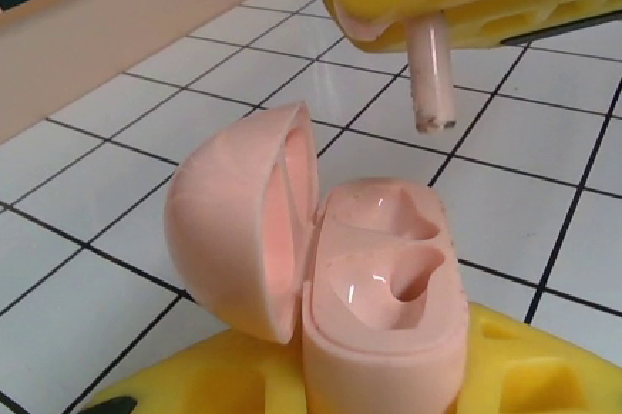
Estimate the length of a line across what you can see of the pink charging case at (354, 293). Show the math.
True size ≈ 4.5 cm
Opposite edges: (220, 132), (452, 412)
Size in pixels = √((452 − 220)² + (412 − 132)²) = 364 px
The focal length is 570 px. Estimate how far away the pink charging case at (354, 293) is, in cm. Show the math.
Depth = focal length × true size / size in pixels = 570 × 4.5 / 364 = 7.0 cm
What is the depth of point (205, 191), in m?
0.066
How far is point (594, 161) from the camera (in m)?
0.425
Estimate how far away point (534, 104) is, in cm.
49.7
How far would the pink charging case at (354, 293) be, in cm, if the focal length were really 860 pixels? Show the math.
Depth = focal length × true size / size in pixels = 860 × 4.5 / 364 = 10.6 cm
